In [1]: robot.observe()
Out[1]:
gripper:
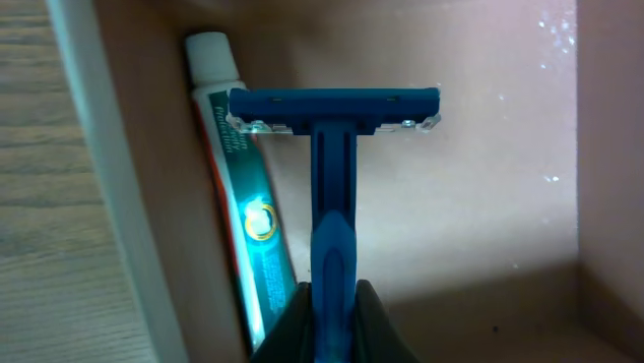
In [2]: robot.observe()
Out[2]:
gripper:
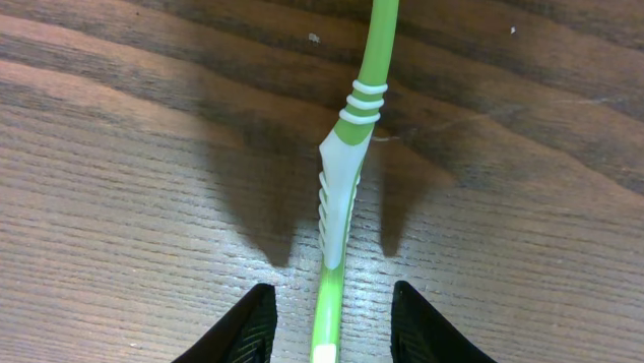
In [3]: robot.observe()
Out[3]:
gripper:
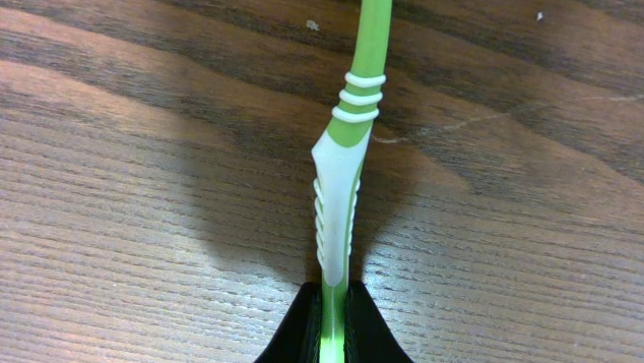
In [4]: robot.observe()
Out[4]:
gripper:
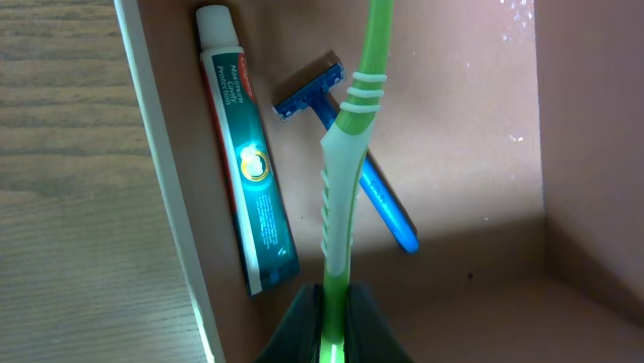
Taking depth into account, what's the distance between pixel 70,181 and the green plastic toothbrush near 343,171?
About 17.1 cm, straight-line.
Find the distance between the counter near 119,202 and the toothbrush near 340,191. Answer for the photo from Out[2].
Somewhere around 6.8 cm.
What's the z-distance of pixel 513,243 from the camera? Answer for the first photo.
I'd estimate 18.1 cm.
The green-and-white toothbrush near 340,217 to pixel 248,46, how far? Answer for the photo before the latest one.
About 4.4 cm, straight-line.
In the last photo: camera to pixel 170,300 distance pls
Somewhere near 19.3 cm.
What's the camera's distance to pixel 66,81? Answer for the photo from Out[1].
It's about 13.7 cm away.
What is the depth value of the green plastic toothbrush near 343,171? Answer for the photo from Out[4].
The camera is 7.8 cm from the green plastic toothbrush near 343,171.
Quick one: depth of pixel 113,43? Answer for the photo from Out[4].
Depth: 16.8 cm.
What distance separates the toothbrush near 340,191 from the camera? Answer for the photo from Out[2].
Roughly 8.2 cm from the viewpoint.
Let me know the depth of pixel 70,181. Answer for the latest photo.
Close to 17.6 cm.
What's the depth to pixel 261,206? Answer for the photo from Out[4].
16.9 cm, roughly.
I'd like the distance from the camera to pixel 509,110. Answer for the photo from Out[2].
Its depth is about 8.4 cm.
